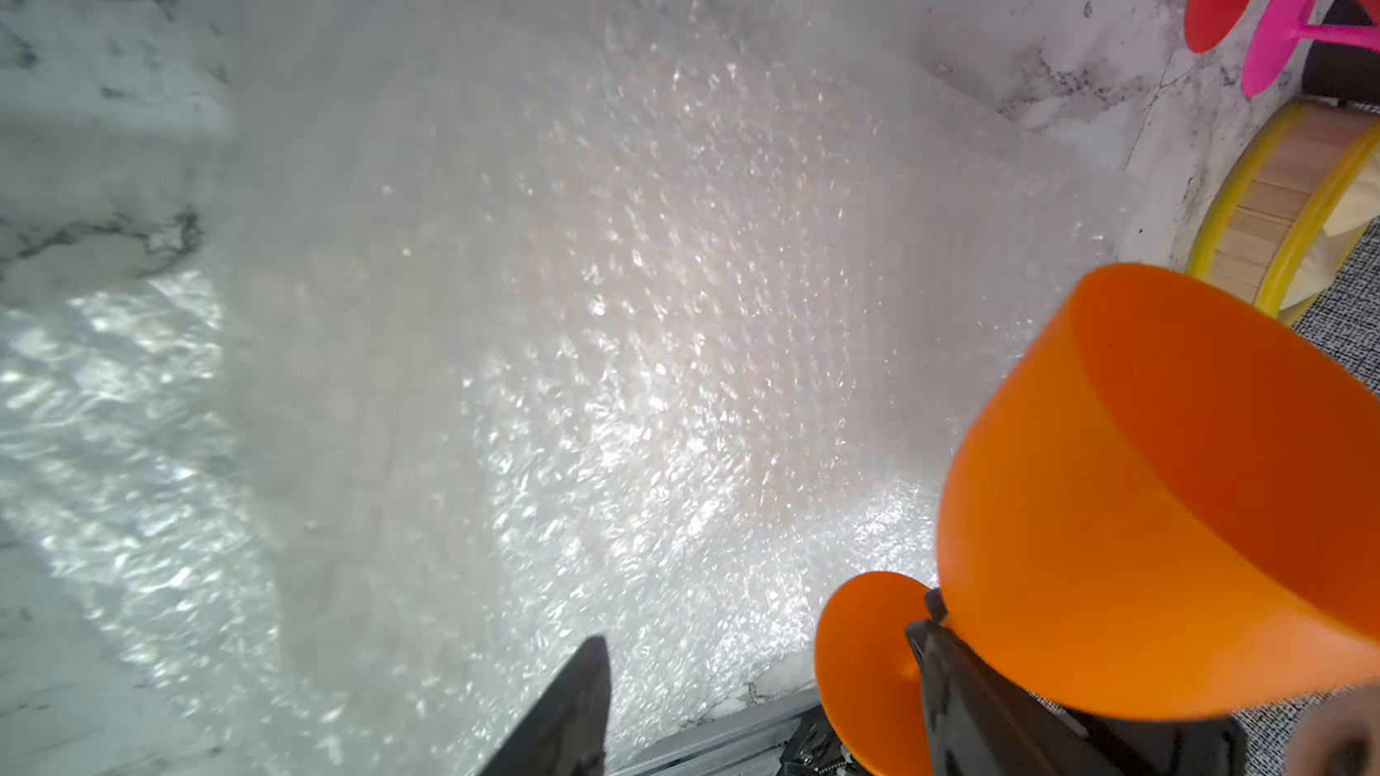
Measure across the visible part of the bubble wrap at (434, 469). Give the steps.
Real size ≈ 27.4 cm
Edges: (230, 746), (768, 18)
Size in the image = √((768 - 230)² + (746 - 18)²) = 905 px
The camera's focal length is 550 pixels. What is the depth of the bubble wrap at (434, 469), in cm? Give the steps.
Depth = focal length · real size / size in the image = 550 · 27.4 / 905 = 16.7 cm
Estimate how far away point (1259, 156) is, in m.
0.40
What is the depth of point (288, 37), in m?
0.11
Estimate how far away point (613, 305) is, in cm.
17.9
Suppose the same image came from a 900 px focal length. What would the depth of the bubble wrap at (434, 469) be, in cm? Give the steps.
Depth = focal length · real size / size in the image = 900 · 27.4 / 905 = 27.2 cm
